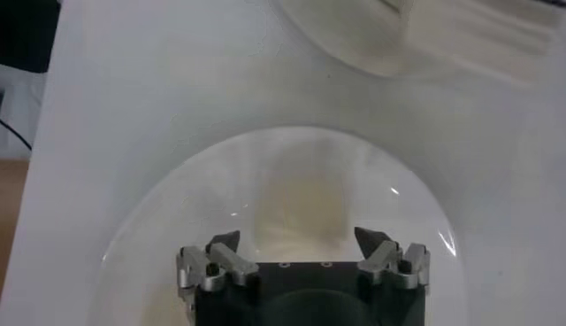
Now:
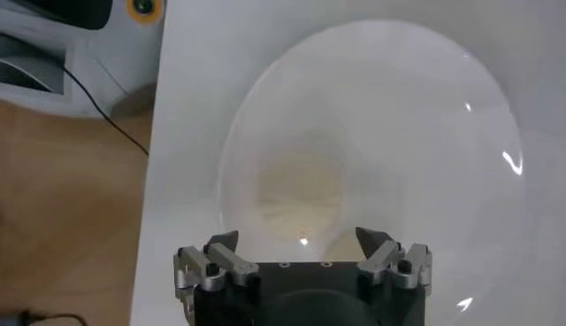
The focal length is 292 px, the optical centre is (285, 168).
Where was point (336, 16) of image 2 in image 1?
[254, 111]
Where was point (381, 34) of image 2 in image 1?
[301, 138]
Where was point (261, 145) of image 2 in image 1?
[156, 262]
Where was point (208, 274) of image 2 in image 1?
on the gripper
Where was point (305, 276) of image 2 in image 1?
on the gripper
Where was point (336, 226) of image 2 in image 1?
out of view
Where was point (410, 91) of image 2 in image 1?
[338, 196]
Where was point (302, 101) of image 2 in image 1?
[207, 210]
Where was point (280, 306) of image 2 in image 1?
on the gripper
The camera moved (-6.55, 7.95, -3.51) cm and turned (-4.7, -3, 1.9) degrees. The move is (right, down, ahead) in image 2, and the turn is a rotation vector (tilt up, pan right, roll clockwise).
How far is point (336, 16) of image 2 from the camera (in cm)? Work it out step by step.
Match in image 1: (254, 111)
Lens distortion: small
With the camera's turn undone = (254, 111) rotated by (4.7, 3, -1.9) degrees = (267, 87)
Disparity in y = 87 - 16 = 71 px
Pixels from centre = 87 - 168 = -81 px
Depth = (focal length * move down - pixels from centre * move ahead) / disparity = (292 * 7.95 - (-81) * (-3.51)) / 71 = (2321.4 - 284.31) / 71 = 2037.09 / 71 = 28.7 cm
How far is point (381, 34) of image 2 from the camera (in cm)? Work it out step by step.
Match in image 1: (301, 138)
Lens distortion: small
With the camera's turn undone = (301, 138) rotated by (4.7, 3, -1.9) degrees = (315, 113)
Disparity in y = 113 - 34 = 79 px
Pixels from centre = 113 - 168 = -55 px
Depth = (focal length * move down - pixels from centre * move ahead) / disparity = (292 * 7.95 - (-55) * (-3.51)) / 79 = (2321.4 - 193.05) / 79 = 2128.35 / 79 = 26.9 cm
